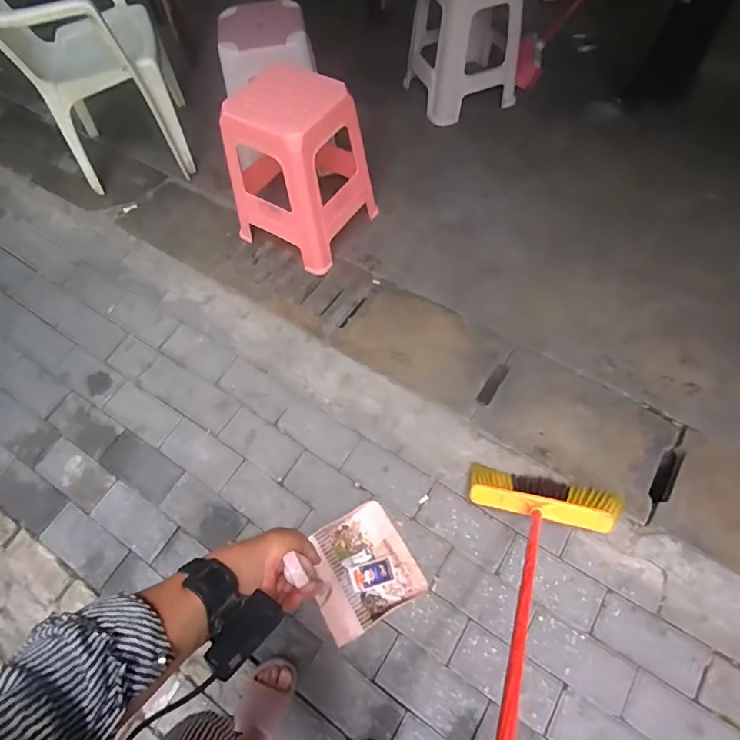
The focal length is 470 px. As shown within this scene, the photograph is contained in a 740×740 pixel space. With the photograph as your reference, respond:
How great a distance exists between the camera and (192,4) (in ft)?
5.809

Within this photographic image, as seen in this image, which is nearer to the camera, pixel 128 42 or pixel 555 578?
pixel 555 578

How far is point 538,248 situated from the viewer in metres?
1.595

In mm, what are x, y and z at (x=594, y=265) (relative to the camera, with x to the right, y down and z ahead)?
(783, -367, 1631)

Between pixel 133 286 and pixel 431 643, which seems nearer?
pixel 431 643

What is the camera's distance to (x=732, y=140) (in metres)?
1.793

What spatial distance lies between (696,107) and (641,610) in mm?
1890

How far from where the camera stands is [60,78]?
140.8 cm

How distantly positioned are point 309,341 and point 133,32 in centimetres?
120.9

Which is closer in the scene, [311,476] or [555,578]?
[555,578]

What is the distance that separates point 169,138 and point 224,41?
42.9 cm

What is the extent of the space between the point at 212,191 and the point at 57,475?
42.66 inches

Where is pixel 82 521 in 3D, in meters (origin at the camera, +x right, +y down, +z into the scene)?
(-0.801, 0.423, 1.302)

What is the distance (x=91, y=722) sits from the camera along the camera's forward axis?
0.312 m

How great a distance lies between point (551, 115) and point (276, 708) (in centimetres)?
212.2

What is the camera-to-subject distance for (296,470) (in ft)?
4.317

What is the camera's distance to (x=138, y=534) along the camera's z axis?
1274 millimetres

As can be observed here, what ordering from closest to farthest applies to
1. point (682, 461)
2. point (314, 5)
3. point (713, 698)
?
point (713, 698) < point (682, 461) < point (314, 5)

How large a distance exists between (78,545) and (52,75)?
54.24 inches

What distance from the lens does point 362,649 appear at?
3.627ft

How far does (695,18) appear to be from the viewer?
1.618m

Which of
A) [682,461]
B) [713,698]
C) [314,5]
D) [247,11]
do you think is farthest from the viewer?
[314,5]

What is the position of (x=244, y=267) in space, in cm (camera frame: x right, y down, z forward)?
(-42.8, -34.9, 158.9)
